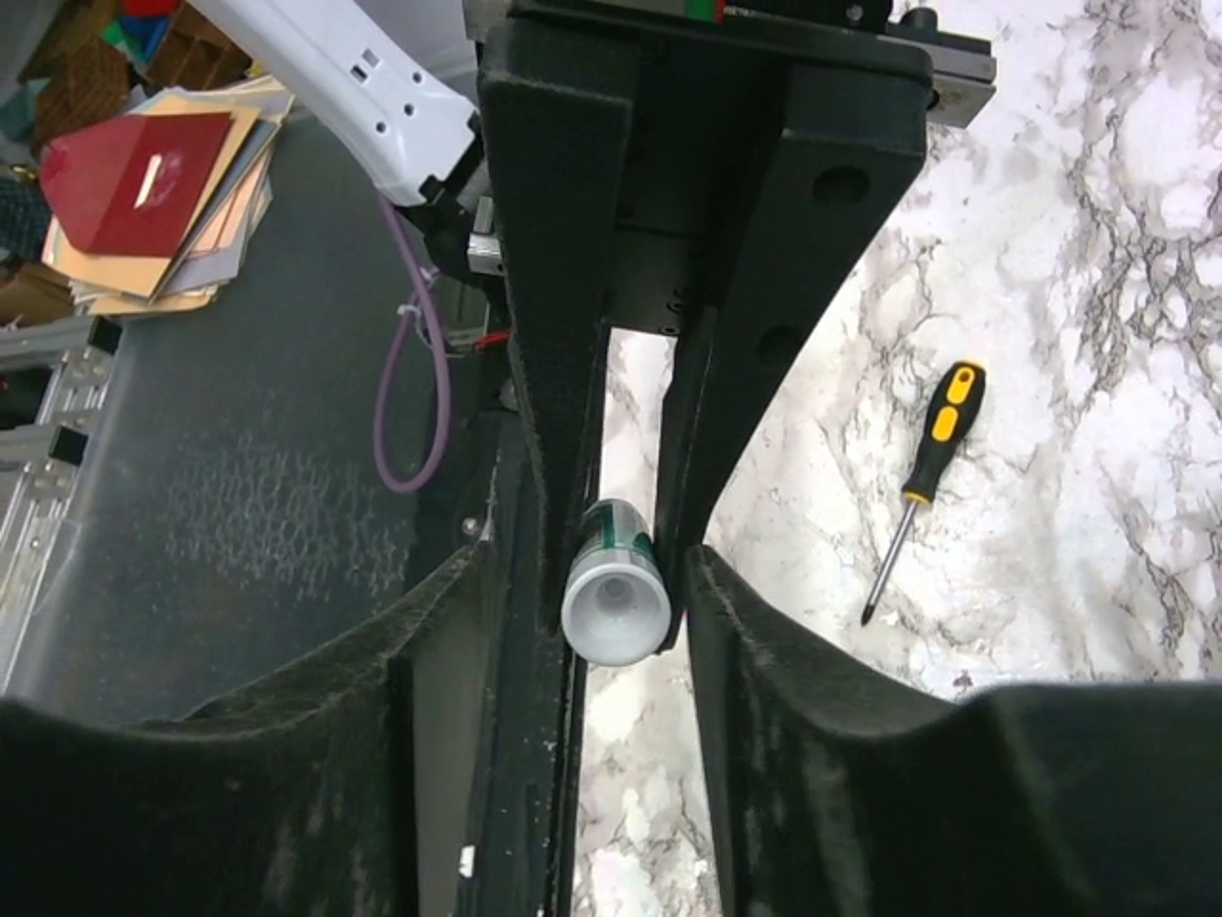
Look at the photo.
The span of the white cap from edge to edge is 2 cm.
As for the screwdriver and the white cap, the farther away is the screwdriver.
